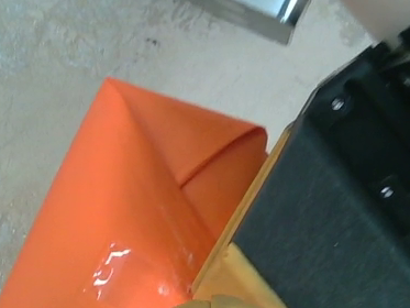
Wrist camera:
real distance the paper at x=110, y=218 to the point at x=7, y=82 - 8.4 inches.
the paper at x=110, y=218 range from camera - 5.4 inches.
the point at x=79, y=257 vs the point at x=150, y=123 closest - The point at x=79, y=257.
distance camera to the point at x=52, y=288 - 5.0 inches.
depth separation the point at x=359, y=247 to the point at x=7, y=82 - 7.9 inches.
the point at x=48, y=257 depth - 5.2 inches.
the point at x=160, y=235 z-depth - 5.5 inches.
